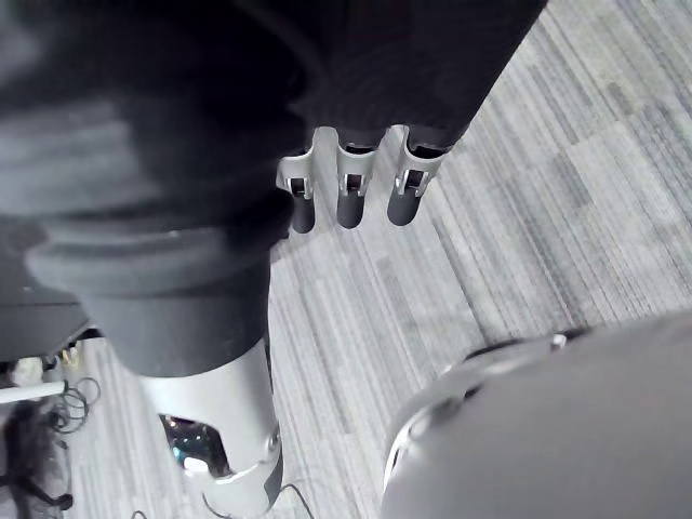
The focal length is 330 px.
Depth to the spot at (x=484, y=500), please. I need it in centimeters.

16.2 centimeters or so.

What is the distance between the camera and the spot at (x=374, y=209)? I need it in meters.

Its depth is about 0.683 meters.

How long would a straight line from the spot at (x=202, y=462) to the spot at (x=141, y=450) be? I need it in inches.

I'd say 56.9 inches.

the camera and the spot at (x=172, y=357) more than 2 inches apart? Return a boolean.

True

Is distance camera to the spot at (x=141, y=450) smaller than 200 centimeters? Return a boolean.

True

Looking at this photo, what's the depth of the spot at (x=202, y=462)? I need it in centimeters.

It's roughly 8.5 centimeters from the lens.

